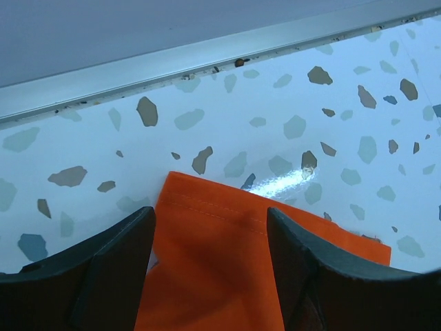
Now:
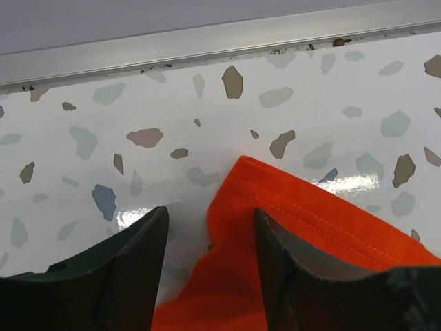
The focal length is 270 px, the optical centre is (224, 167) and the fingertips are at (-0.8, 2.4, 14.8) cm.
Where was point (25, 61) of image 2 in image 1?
out of view
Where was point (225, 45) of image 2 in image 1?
[138, 76]
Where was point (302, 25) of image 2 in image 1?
[204, 51]
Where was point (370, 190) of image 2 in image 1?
[285, 186]
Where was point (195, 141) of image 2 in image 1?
[120, 172]
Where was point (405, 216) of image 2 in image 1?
[317, 202]
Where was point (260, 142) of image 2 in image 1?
[182, 162]
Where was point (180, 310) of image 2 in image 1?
out of view
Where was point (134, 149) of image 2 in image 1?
[58, 191]
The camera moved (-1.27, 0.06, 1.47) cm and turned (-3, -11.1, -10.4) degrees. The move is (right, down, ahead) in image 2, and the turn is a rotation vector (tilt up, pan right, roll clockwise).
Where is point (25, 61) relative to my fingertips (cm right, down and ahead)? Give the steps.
In image 1: out of view, so can't triangulate
Estimated depth ≈ 17.0 cm
Right of the camera ≈ -12.8 cm
Down from the camera ≈ -6.8 cm
Offset = (right, down, depth) − fingertips = (-12.8, -6.8, 17.0) − (-0.8, 2.4, 14.8) = (-12.0, -9.2, 2.2) cm
Between the fingers? no
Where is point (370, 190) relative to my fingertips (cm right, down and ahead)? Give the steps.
In image 1: (285, 186)
Lens distortion: small
Without the rotation = (285, 186) rotated by (3, 11.1, 10.4) degrees = (339, 189)
Disparity in x = 339 − 370 = -31 px
Pixels from centre = 339 − 224 = 115 px
Depth = (focal length × move right − pixels from centre × move ahead) / disparity = (270 × (-1.27) − 115 × 1.47) / (-31) = (-342.9 − 169.05) / (-31) = -511.95 / (-31) = 16.5 cm
Right of the camera = (x − centre x) × depth / focal length = (370 − 224) × 16.5 / 270 = 8.9 cm
Down from the camera = (y − centre y) × depth / focal length = (190 − 167) × 16.5 / 270 = 1.4 cm
Offset = (right, down, depth) − fingertips = (8.9, 1.4, 16.5) − (-0.8, 2.4, 14.8) = (9.7, -1.0, 1.7) cm
Between the fingers? no
